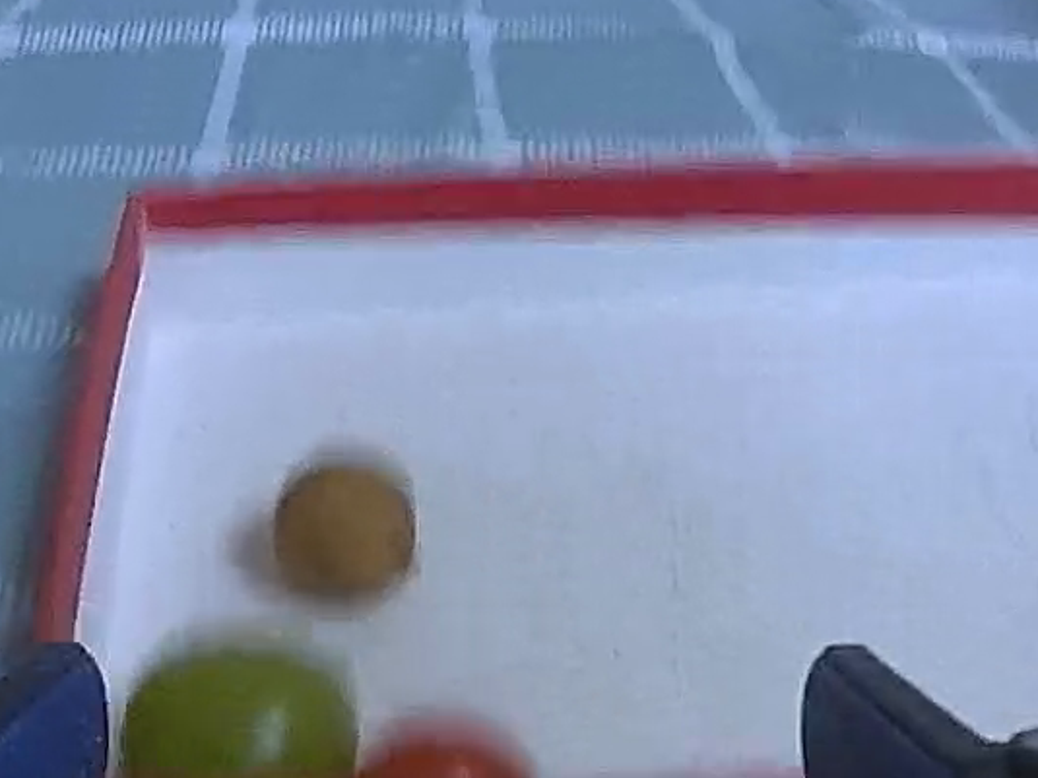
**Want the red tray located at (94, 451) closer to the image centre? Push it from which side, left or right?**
left

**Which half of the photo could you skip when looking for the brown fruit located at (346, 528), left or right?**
right

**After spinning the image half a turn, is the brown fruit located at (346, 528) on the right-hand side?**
yes

